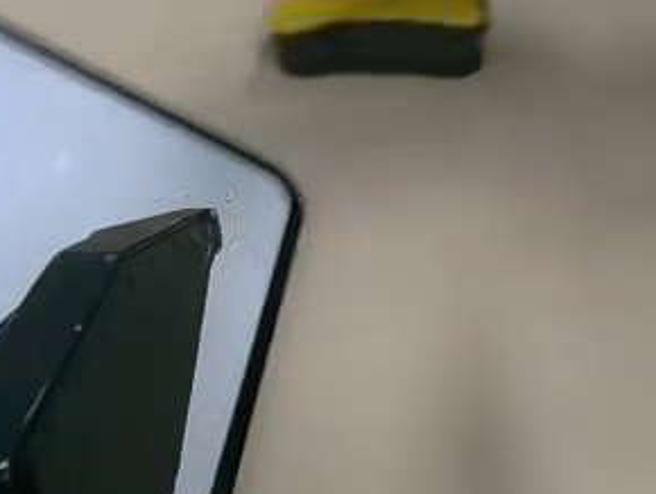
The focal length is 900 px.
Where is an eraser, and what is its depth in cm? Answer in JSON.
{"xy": [378, 19], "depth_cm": 27.7}
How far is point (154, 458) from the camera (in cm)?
8.1
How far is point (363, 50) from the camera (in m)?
0.280
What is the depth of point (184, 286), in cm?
9.2
